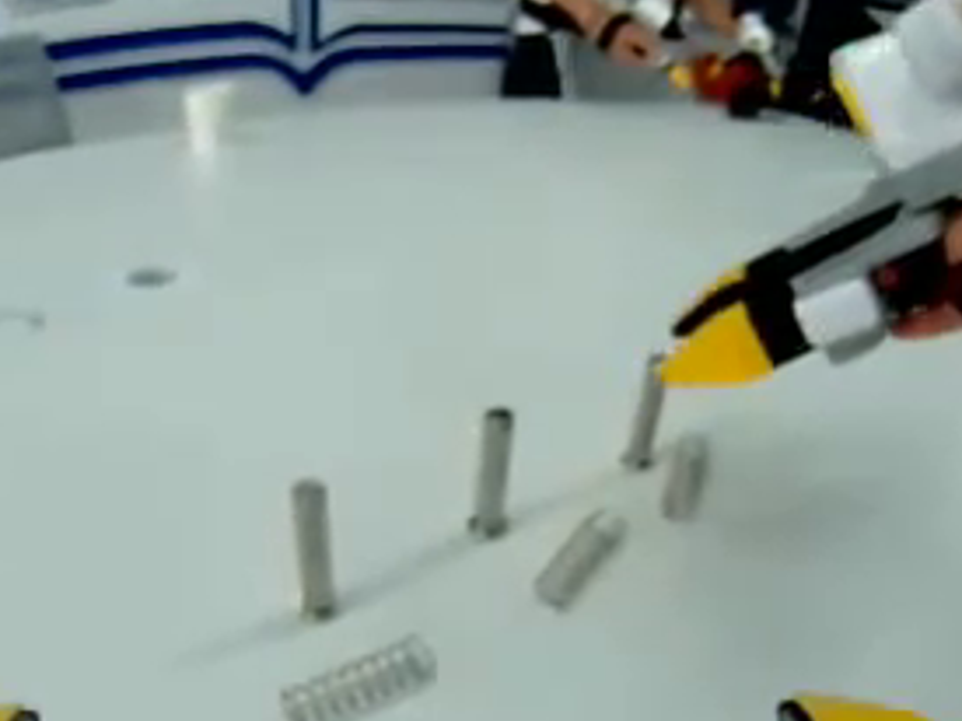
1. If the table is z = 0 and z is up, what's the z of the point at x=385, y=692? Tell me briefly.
The point at x=385, y=692 is 0 mm above the table.
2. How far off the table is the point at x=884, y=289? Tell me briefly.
Relative to the table, the height of the point at x=884, y=289 is 124 mm.
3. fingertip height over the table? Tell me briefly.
To bring its tips level with the table, the hand must descend 104 mm.
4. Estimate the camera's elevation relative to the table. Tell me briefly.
The camera is 211 mm above the table.
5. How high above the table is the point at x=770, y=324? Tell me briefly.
Relative to the table, the height of the point at x=770, y=324 is 98 mm.
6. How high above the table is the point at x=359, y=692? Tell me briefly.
Measured up from the table, the point at x=359, y=692 is at 0 mm.
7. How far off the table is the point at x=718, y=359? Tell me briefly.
Relative to the table, the height of the point at x=718, y=359 is 78 mm.
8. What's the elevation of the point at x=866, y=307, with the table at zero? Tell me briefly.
Relative to the table, the height of the point at x=866, y=307 is 120 mm.
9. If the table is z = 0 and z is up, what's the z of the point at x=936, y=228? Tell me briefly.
Relative to the table, the height of the point at x=936, y=228 is 154 mm.
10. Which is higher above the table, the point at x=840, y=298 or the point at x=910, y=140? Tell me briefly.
The one that's higher is the point at x=910, y=140.
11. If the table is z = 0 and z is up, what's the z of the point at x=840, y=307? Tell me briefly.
Measured up from the table, the point at x=840, y=307 is at 117 mm.
